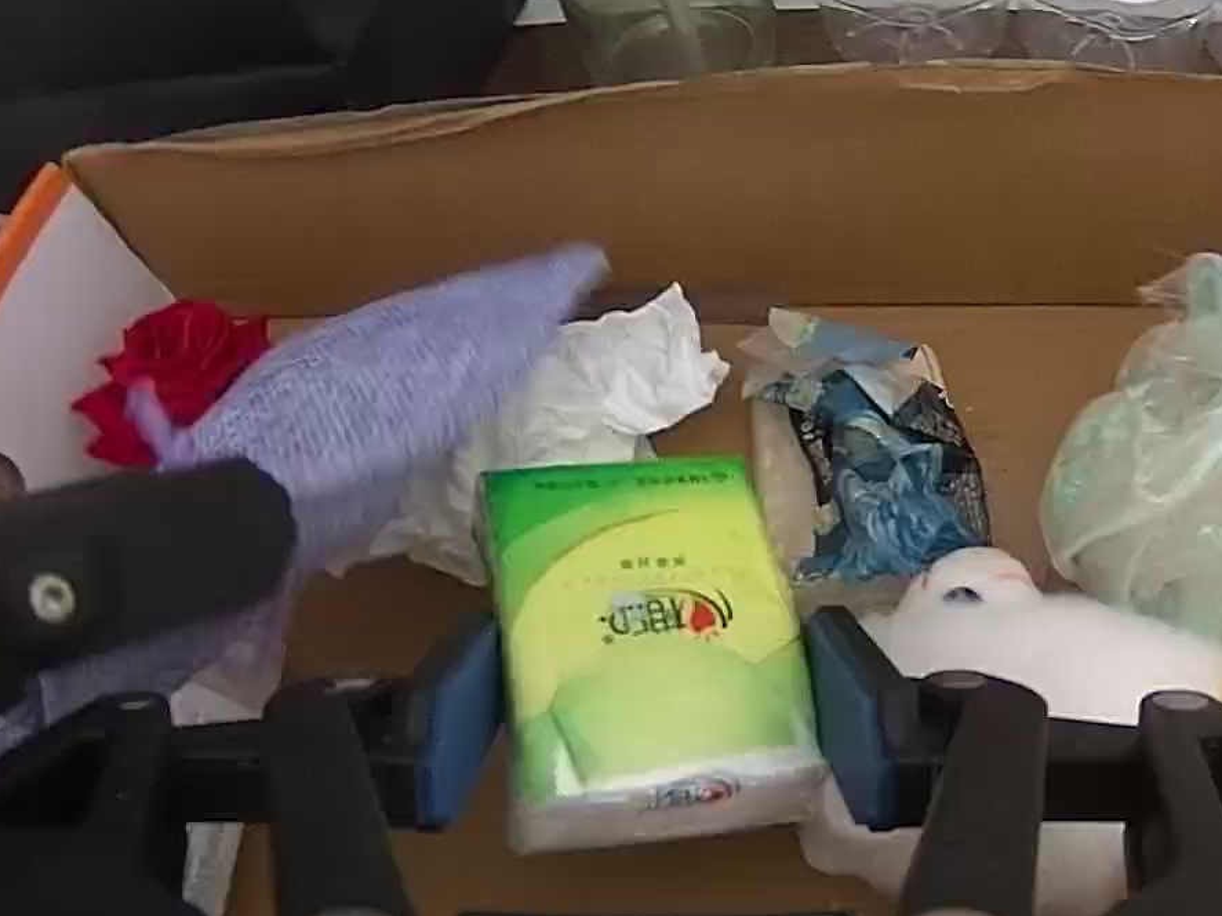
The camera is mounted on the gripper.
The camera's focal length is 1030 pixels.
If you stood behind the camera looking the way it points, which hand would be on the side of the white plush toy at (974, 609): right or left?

right

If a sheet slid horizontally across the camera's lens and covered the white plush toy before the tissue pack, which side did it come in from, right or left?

right

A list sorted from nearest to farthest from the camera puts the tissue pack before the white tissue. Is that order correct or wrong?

correct

